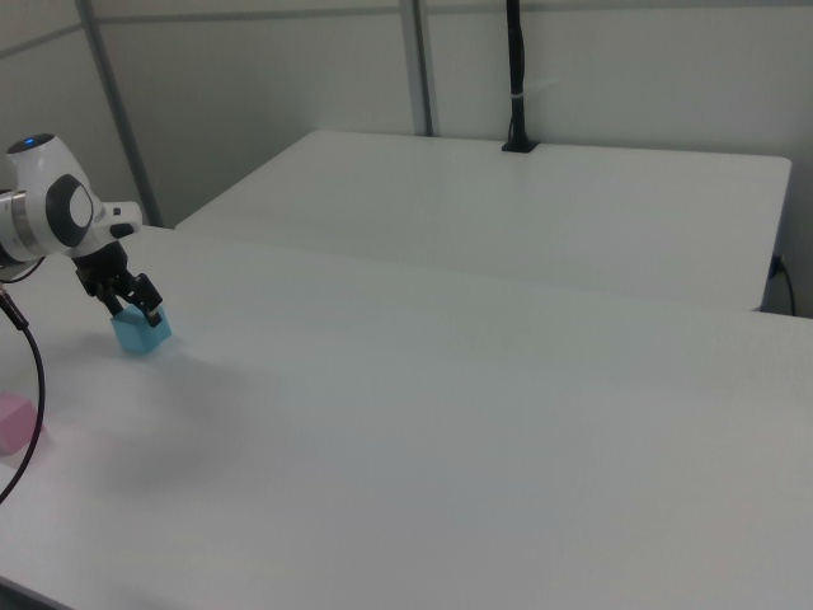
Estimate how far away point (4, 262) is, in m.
1.057
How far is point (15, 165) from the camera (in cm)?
106.3
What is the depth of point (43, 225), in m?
1.026
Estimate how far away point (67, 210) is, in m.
1.042
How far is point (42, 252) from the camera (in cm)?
105.4
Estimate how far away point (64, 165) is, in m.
1.090
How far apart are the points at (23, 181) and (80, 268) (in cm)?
19.1
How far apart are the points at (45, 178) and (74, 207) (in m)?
0.055
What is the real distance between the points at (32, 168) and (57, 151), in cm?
4.6
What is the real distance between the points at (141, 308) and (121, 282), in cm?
5.3
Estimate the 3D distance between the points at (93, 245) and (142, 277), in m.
0.092
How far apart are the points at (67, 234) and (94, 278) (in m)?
0.172
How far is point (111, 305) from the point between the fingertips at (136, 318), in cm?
4.9
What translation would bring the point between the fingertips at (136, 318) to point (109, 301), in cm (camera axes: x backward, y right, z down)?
0.1, -4.5, -2.8
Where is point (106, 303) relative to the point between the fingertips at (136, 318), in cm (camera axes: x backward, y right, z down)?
0.8, -4.9, -2.6
